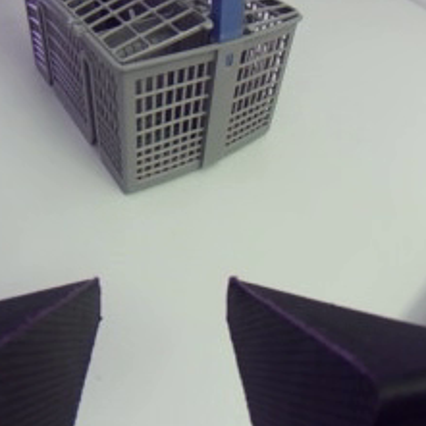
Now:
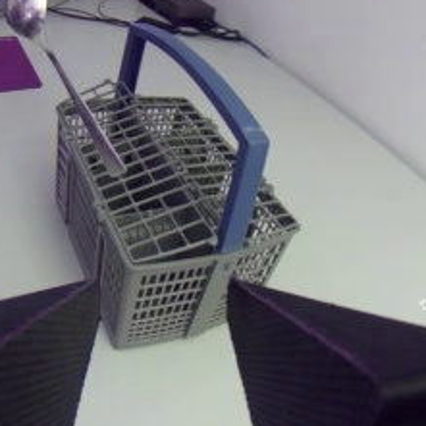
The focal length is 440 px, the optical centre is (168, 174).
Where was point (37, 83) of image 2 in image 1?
out of view
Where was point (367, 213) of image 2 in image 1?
[367, 33]
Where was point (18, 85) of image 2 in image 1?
out of view
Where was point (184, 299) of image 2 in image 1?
[190, 112]
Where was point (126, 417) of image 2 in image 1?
[153, 265]
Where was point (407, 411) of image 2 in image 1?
on the gripper
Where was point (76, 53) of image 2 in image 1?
out of view
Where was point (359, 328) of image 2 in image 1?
on the gripper
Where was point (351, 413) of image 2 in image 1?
on the gripper
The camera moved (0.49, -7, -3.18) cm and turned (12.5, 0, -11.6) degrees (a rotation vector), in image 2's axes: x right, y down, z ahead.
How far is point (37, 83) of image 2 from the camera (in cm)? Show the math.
Match in image 1: out of view, so can't triangulate
Estimated depth: about 70.1 cm
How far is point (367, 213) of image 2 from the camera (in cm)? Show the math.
Match in image 1: (367, 33)
Lens distortion: too large to triangulate
Estimated depth: about 58.1 cm
